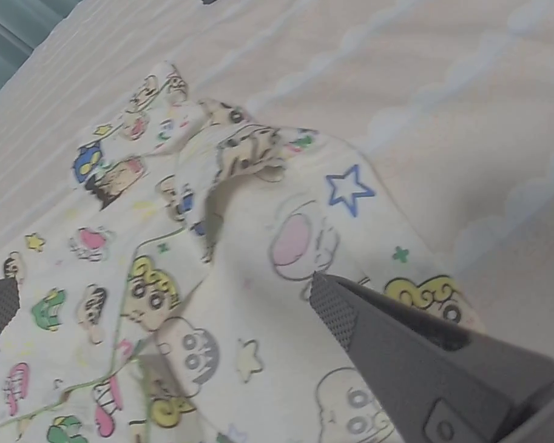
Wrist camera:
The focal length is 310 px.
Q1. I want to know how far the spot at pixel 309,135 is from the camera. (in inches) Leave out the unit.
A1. 7.9

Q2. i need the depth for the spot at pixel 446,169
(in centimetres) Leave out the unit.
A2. 16.6

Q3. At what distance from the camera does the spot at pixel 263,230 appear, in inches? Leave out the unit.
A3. 7.5

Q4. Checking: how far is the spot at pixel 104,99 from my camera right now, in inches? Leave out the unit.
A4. 14.0

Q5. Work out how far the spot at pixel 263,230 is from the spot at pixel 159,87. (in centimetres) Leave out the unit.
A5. 20.6

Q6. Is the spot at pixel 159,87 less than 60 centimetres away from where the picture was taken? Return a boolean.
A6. True

